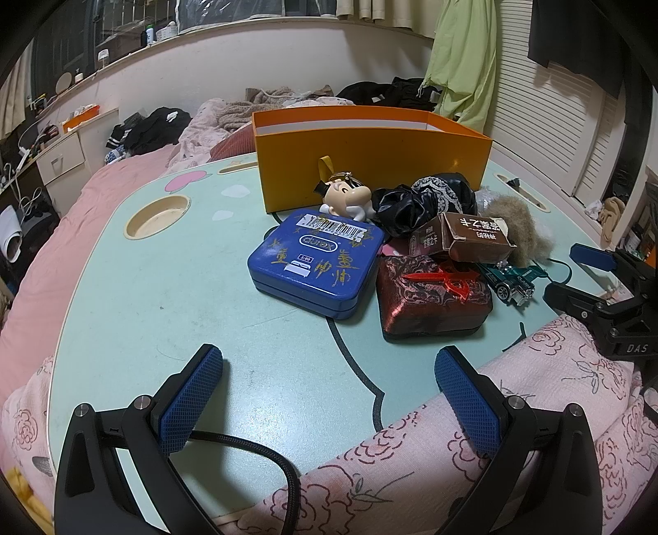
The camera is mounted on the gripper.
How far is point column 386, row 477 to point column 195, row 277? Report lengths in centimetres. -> I get 15.3 centimetres.
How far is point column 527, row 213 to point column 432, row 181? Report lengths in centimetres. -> I get 7.4 centimetres.
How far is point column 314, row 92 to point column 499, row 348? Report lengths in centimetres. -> I get 132.9 centimetres.
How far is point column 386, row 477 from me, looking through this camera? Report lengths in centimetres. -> About 6.8 centimetres.
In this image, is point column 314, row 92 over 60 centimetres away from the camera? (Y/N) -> Y.
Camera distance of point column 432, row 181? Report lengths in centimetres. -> Roughly 15.2 centimetres from the viewpoint.
